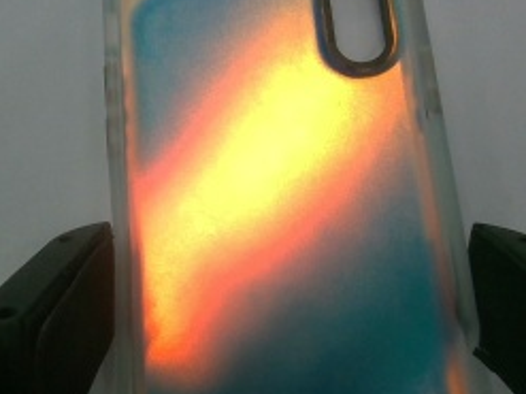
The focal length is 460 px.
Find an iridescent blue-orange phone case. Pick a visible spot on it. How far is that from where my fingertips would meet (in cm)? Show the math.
Where the fingertips would meet: at (285, 252), depth ≈ 11.4 cm
Iridescent blue-orange phone case: at (284, 254), depth ≈ 8.8 cm
Ahead = object depth - fingertip depth = 8.8 - 11.4 = -2.6 cm
Right of the fingertips ≈ -0.2 cm
Down from the fingertips ≈ -0.1 cm
Distance = √(ahead² + right² + down²) = √((-2.6)² + (-0.2)² + (-0.1)²) = 2.6 cm
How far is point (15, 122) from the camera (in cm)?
11.1
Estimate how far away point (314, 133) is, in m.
0.092
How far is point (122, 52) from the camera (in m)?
0.097
